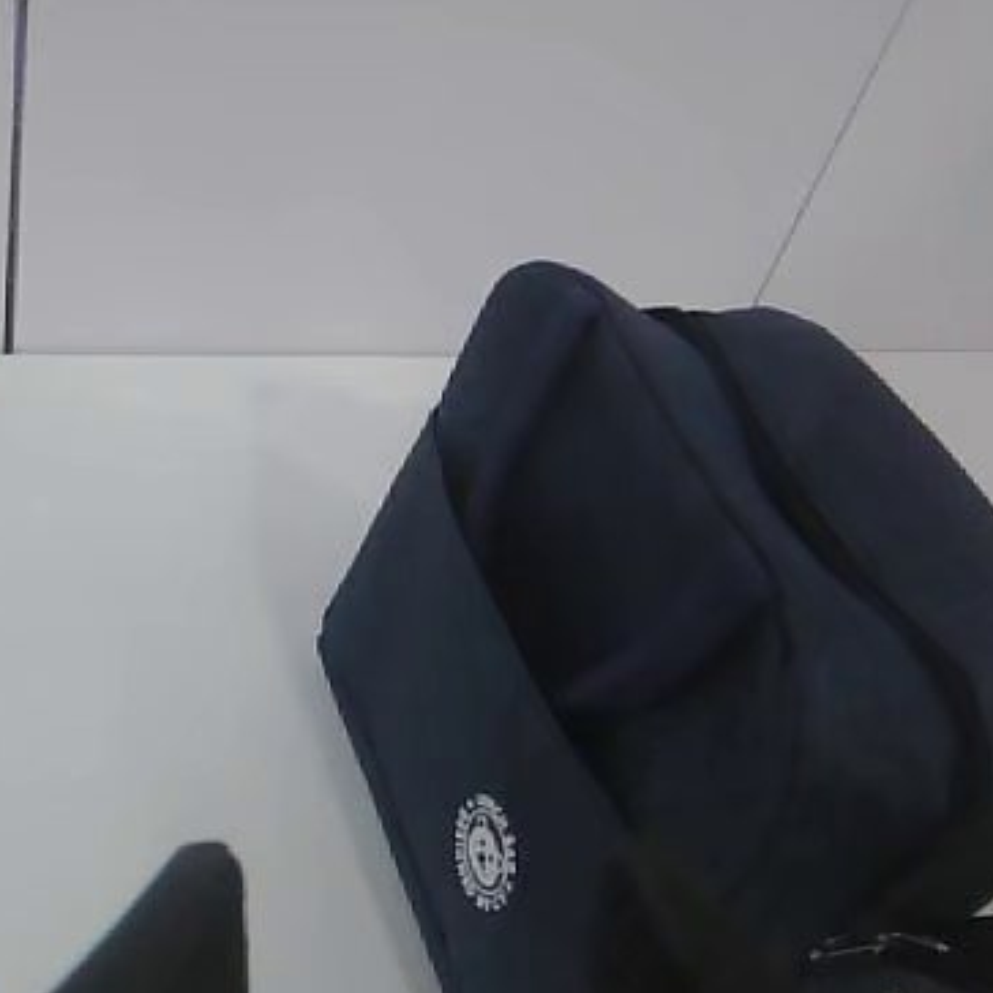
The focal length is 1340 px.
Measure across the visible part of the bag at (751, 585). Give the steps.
Actual size ≈ 21.0 cm
Opposite edges: (379, 808), (956, 464)
Size in pixels = sqrt((956 - 379)^2 + (808 - 464)^2) = 672 px
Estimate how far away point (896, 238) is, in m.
0.72
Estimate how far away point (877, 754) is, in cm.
30.9
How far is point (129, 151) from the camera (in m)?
0.54
